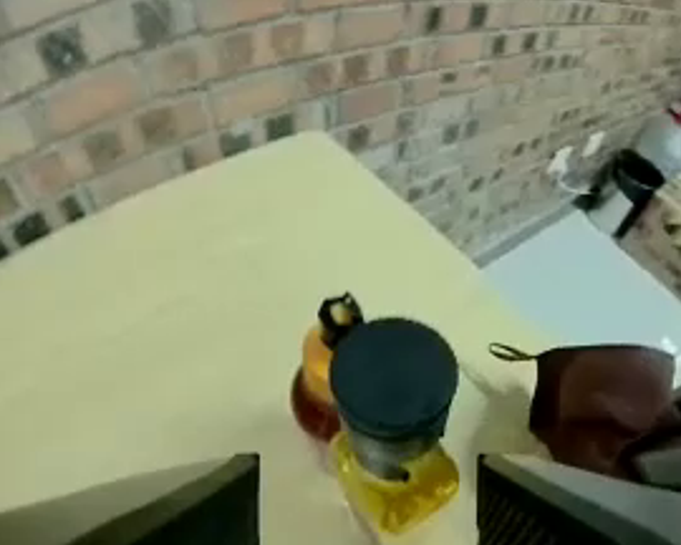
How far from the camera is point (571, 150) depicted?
1102 millimetres

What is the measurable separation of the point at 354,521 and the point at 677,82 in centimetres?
215.0

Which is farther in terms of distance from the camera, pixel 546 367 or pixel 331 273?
pixel 331 273

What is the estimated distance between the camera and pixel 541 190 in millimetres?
1184

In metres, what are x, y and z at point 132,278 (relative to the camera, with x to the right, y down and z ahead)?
(-0.223, 0.007, 0.382)

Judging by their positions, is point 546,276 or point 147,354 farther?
point 546,276

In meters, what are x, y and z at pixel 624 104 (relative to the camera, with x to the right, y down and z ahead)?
(1.023, -0.617, 1.108)

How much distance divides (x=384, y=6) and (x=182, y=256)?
42.8cm

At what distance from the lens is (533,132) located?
0.91m

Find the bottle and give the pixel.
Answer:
(397, 422)

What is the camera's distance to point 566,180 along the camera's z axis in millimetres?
1238

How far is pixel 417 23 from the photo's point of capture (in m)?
0.51

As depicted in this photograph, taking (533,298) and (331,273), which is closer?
(331,273)

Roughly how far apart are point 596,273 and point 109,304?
154.5 centimetres

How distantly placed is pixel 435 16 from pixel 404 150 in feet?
0.81

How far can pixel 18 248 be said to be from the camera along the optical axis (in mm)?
411

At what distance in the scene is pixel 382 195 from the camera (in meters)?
0.46

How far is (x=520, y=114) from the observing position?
81.7 centimetres
